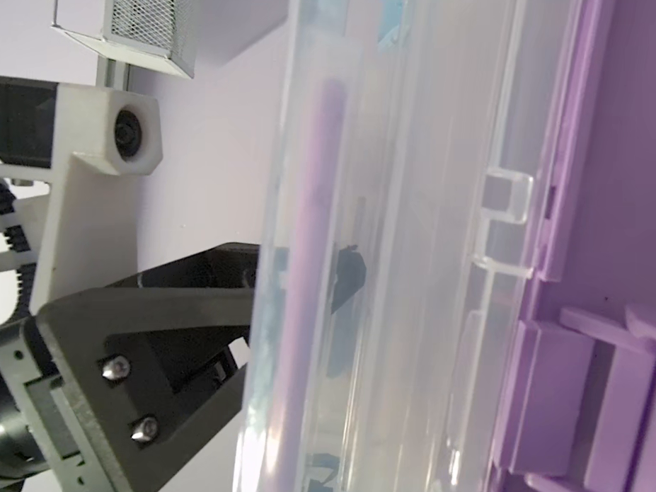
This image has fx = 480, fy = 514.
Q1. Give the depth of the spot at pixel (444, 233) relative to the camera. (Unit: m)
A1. 0.092 meters.

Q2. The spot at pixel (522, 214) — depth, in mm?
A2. 85 millimeters.

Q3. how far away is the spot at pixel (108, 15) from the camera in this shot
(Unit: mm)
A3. 565 millimeters.

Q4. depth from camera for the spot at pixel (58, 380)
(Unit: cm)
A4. 17.5 centimeters.

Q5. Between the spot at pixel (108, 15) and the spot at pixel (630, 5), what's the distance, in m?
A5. 0.580 meters.

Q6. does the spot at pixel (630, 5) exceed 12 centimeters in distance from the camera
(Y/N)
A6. N.

